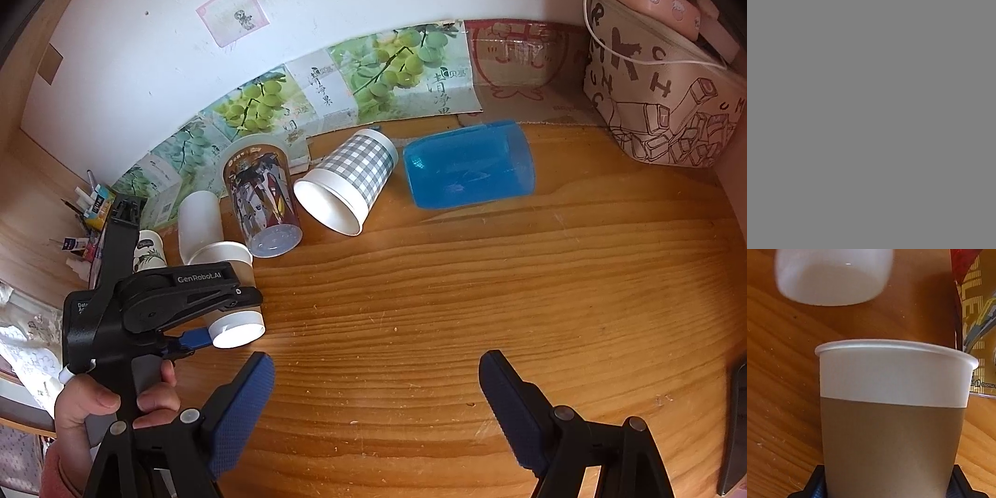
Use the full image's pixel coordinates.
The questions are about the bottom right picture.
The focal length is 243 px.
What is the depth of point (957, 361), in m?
0.08
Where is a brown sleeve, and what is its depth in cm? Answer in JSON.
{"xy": [889, 448], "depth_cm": 8.0}
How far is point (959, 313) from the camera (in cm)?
12.5
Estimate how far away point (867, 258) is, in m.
0.10
